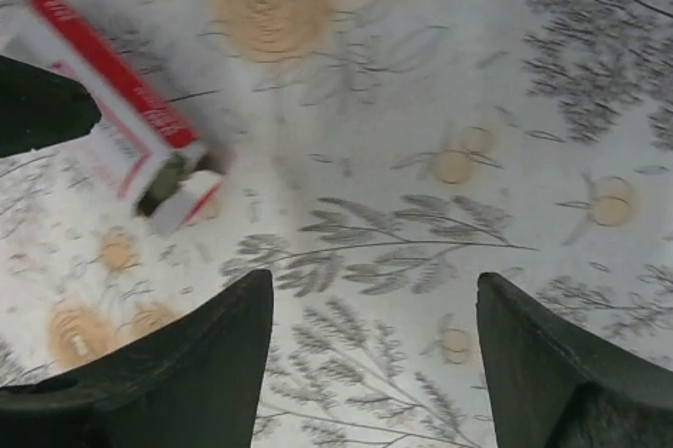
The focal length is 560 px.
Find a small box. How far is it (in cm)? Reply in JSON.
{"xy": [144, 150], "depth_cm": 18.1}
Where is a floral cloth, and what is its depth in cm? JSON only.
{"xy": [543, 76], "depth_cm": 15.6}
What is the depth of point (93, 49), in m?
0.179
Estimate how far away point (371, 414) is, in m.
0.209
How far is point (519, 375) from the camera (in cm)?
10.6
